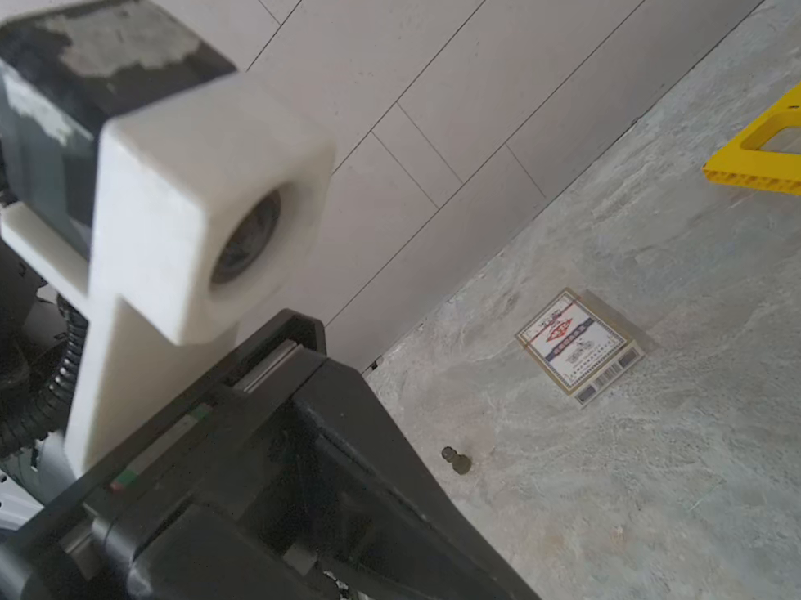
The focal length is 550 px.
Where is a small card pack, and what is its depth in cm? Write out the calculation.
Location: (578, 347)
Edges: (545, 308), (613, 381)
Size in pixels = sqrt((613 - 545)**2 + (381 - 308)**2) = 100 px
Real size ~ 8.3 cm
Depth = focal length * real size / size in pixels = 550 * 8.3 / 100 = 45.6 cm
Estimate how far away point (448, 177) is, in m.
0.64
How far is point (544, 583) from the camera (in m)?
0.38
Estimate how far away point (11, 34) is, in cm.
8.3
